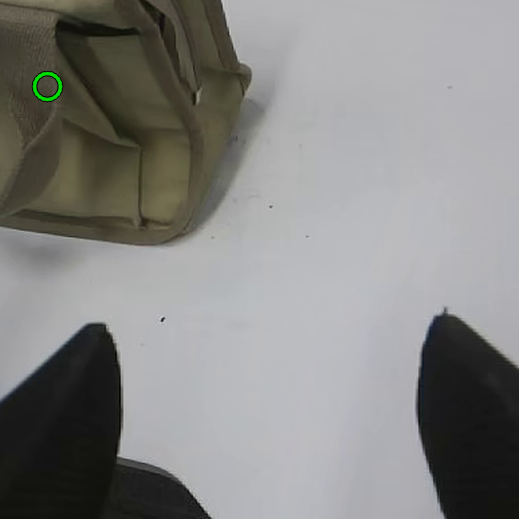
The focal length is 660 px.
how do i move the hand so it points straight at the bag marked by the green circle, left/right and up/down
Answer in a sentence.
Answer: Along its own axes, the gripper should go toward the bag marked by the green circle by 106mm to the left and 6mm up.
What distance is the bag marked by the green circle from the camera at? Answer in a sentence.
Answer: In camera coordinates, the bag marked by the green circle has a depth of 327mm.
